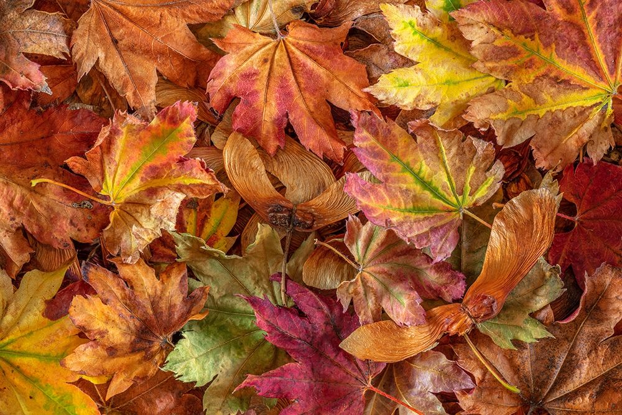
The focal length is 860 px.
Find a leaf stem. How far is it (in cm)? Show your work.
Location: (71, 189)
Edge pixels: (30, 180), (114, 204)
Span in pixels = sqrt((114 - 30)^2 + (204 - 180)^2) = 87 px
Actual span ≈ 2.5 cm
Distance = focal length * actual span / span in pixels = 860 * 2.5 / 87 = 24.7 cm
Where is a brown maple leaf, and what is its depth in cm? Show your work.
Location: (130, 321)
Edge pixels: (79, 372), (184, 265)
Span in pixels = sqrt((184 - 79)^2 + (372 - 265)^2) = 150 px
Actual span ≈ 4.3 cm
Distance = focal length * actual span / span in pixels = 860 * 4.3 / 150 = 24.7 cm
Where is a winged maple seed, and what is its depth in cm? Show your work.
Location: (483, 294)
Edge pixels: (373, 359), (560, 199)
Span in pixels = sqrt((560 - 373)^2 + (359 - 199)^2) = 246 px
Actual span ≈ 6.8 cm
Distance = focal length * actual span / span in pixels = 860 * 6.8 / 246 = 23.8 cm
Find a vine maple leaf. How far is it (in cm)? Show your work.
Location: (145, 175)
Edge pixels: (111, 252), (178, 102)
Span in pixels = sqrt((178 - 111)^2 + (252 - 102)^2) = 164 px
Actual span ≈ 4.6 cm
Distance = focal length * actual span / span in pixels = 860 * 4.6 / 164 = 24.1 cm
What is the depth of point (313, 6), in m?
0.259
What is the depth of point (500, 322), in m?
0.244
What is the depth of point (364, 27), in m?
0.254
